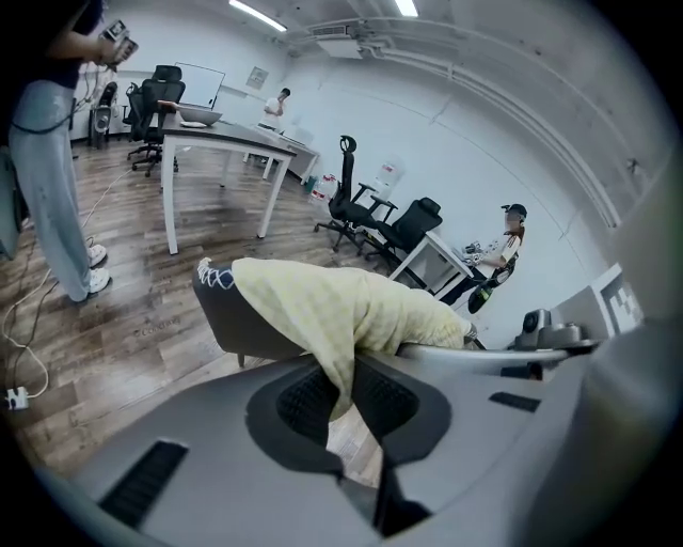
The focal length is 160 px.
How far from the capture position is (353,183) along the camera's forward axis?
2.461 meters

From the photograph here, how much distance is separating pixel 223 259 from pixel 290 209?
122.3cm

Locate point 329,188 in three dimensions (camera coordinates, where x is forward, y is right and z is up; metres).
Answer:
(2.290, -0.187, 1.280)

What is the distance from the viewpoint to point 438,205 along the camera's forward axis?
1816 mm

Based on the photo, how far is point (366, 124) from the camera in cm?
206.6

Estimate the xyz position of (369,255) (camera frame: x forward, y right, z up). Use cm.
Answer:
(199.5, 35.5, 20.7)

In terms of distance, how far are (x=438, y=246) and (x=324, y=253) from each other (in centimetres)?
108.0

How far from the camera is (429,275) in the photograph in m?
2.214

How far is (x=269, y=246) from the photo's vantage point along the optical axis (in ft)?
4.164

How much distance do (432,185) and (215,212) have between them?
2.580 meters

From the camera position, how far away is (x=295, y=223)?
1.740 m

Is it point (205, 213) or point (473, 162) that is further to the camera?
point (473, 162)

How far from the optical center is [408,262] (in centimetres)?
156.0

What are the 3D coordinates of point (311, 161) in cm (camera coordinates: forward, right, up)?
(271.1, -58.3, 212.3)

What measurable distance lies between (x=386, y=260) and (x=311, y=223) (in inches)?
46.24

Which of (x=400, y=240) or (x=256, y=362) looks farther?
(x=400, y=240)

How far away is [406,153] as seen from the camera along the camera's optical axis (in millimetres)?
1932

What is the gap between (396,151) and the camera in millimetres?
1986

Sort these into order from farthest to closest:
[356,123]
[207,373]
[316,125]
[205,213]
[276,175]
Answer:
[316,125] → [356,123] → [205,213] → [276,175] → [207,373]

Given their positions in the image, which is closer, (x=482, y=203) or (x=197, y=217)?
(x=197, y=217)

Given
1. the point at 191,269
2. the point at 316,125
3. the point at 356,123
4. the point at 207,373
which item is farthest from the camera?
the point at 316,125

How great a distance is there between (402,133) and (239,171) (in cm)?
255.5

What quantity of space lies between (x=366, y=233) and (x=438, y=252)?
1145mm
